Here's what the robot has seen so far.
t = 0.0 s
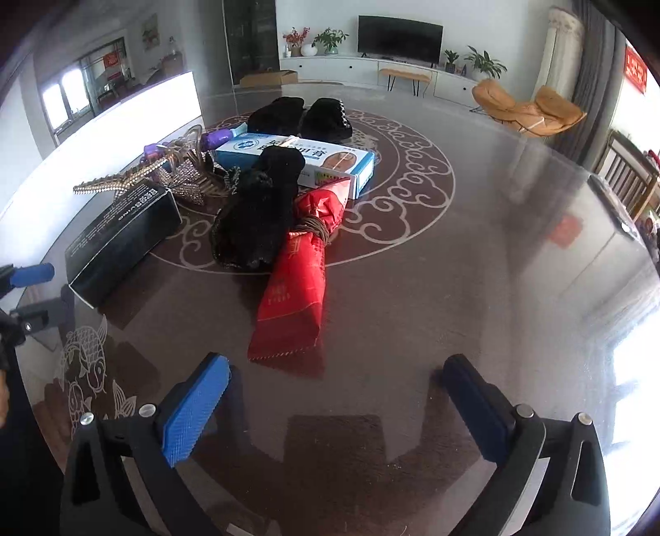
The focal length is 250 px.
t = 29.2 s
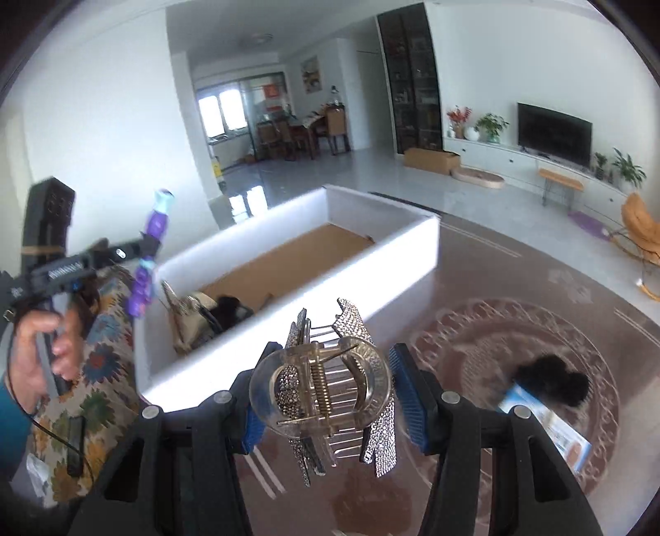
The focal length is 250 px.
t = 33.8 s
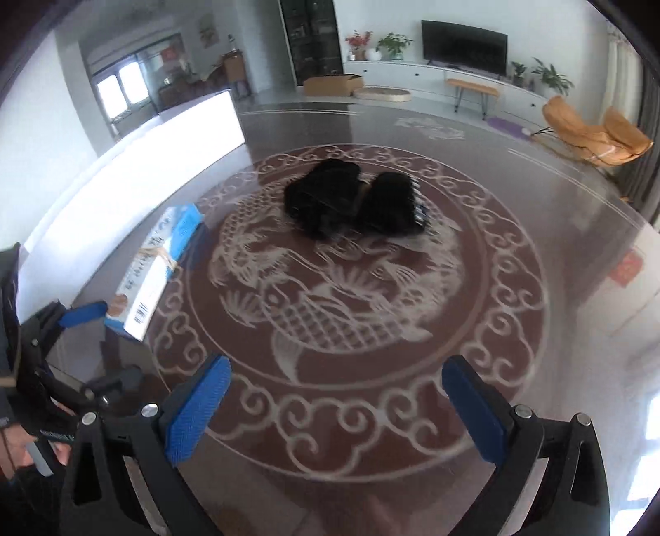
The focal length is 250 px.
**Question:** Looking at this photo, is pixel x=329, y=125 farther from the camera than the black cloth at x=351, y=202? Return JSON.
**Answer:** {"answer": true}

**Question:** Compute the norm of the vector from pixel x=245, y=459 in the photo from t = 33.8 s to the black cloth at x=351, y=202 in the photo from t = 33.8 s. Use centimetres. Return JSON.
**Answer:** {"answer_cm": 16.2}

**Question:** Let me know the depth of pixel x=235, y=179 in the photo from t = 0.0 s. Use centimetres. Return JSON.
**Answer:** {"answer_cm": 15.0}

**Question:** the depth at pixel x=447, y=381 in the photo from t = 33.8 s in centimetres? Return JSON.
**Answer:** {"answer_cm": 9.5}

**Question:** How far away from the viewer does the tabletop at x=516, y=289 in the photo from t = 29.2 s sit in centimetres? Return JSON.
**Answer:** {"answer_cm": 34.9}

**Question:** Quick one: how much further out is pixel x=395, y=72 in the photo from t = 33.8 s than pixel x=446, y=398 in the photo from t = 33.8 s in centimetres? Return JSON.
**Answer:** {"answer_cm": 179.8}

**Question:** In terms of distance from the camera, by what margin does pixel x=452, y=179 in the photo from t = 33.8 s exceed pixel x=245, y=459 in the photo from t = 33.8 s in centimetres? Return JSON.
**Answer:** {"answer_cm": 11.7}

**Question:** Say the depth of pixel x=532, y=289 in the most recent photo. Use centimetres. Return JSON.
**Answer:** {"answer_cm": 13.9}

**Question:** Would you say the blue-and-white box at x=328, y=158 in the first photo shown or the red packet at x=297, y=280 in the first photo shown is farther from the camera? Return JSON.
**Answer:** {"answer": "blue-and-white box"}

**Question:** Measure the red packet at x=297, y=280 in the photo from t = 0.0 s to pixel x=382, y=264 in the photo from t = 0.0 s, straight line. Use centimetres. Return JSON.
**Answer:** {"answer_cm": 5.8}

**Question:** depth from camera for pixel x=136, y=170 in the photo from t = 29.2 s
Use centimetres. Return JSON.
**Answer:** {"answer_cm": 133.3}

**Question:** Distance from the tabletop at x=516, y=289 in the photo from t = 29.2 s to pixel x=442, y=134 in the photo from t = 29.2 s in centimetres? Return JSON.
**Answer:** {"answer_cm": 297.4}

